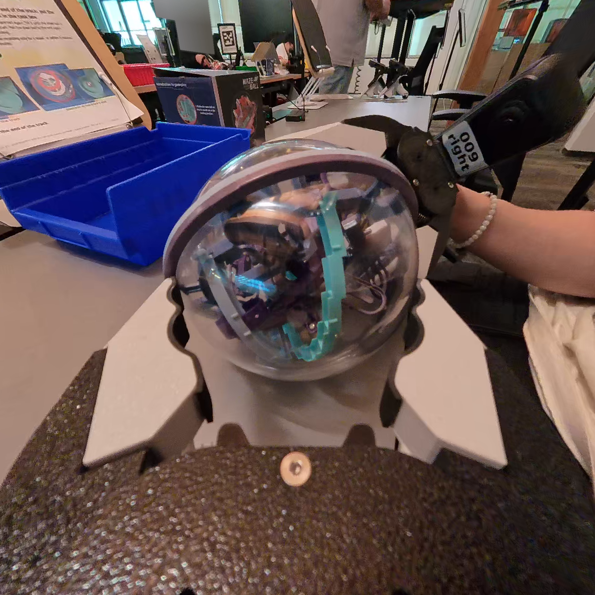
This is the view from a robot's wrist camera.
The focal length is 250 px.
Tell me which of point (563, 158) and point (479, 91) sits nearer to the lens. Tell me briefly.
Out of point (563, 158) and point (479, 91), closest to the camera is point (563, 158).

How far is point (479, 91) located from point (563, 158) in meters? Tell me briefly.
Taking depth into account, point (479, 91) and point (563, 158) are 1.88m apart.

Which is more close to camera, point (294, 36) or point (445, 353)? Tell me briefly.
Comparing point (294, 36) with point (445, 353), the nearer to the camera is point (445, 353).

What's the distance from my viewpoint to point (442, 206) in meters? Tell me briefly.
The range from the camera to point (442, 206) is 0.22m.

